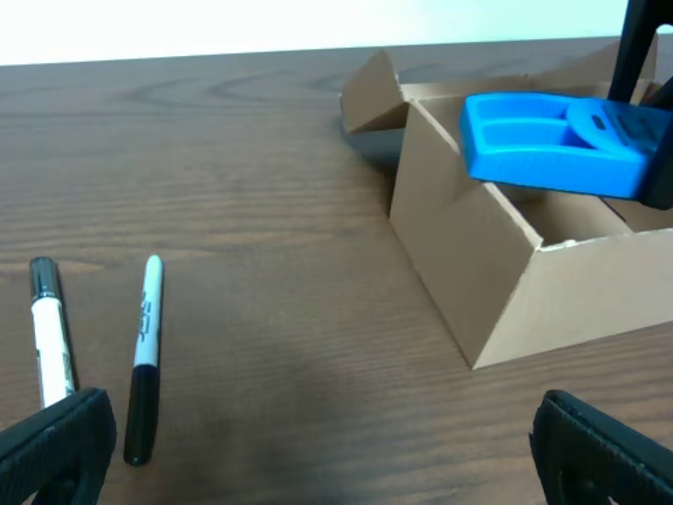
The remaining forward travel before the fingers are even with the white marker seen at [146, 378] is 11.4 centimetres.
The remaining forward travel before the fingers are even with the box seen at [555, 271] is 11.8 centimetres.
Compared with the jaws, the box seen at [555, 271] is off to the right.
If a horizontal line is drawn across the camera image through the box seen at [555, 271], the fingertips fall below it.
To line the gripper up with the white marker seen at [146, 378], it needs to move 9.0 centimetres to the left.
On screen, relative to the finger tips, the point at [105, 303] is higher.
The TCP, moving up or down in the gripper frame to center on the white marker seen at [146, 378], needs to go 9.1 centimetres down.
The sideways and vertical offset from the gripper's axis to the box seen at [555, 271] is 11.2 centimetres to the right and 2.9 centimetres down.
